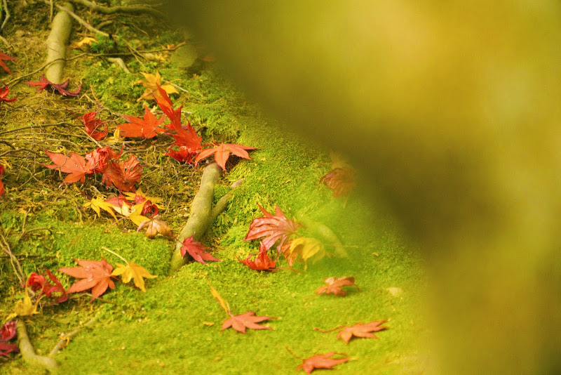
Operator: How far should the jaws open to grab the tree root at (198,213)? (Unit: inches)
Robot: 0.9 inches
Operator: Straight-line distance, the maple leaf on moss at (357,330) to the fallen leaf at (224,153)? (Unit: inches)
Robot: 12.2 inches
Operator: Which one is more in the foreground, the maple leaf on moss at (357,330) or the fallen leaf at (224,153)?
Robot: the maple leaf on moss
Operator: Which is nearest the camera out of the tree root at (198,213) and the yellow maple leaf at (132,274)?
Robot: the yellow maple leaf
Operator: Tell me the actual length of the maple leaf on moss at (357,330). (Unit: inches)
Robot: 2.4 inches
